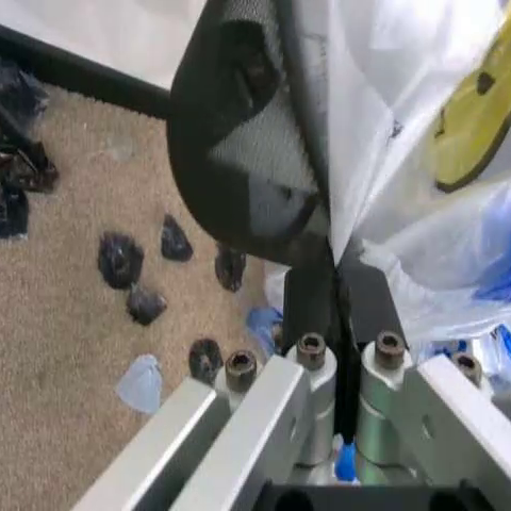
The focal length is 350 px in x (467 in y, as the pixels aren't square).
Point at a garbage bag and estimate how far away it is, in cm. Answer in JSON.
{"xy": [141, 385], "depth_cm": 42.7}
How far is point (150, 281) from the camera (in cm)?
47.3
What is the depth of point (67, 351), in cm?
38.0
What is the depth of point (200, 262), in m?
0.542
